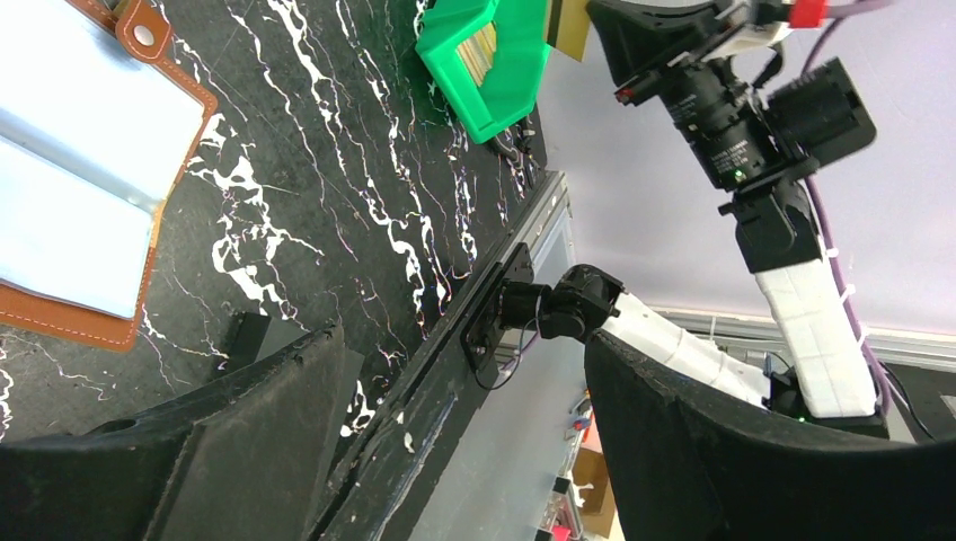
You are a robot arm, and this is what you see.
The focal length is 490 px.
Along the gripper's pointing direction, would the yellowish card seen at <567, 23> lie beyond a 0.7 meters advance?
No.
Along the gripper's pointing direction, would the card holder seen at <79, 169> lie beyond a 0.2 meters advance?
No.
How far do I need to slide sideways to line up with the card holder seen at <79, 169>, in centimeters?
Left by 17.9 centimeters.
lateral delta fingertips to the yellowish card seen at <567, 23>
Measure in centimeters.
Right by 9.1 centimeters.
